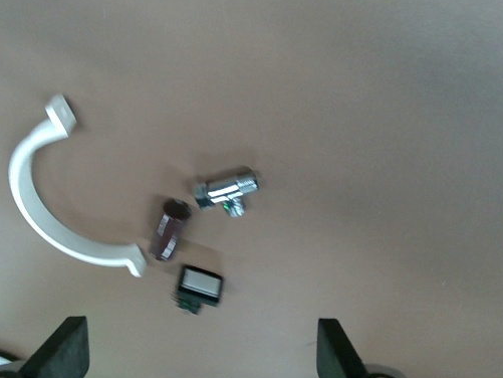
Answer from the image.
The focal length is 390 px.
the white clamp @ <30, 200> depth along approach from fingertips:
23 centimetres.
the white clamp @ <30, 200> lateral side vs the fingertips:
Left.
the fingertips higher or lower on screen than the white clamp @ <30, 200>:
Lower.
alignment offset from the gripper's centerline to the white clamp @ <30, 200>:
Left by 19 centimetres / up by 3 centimetres.
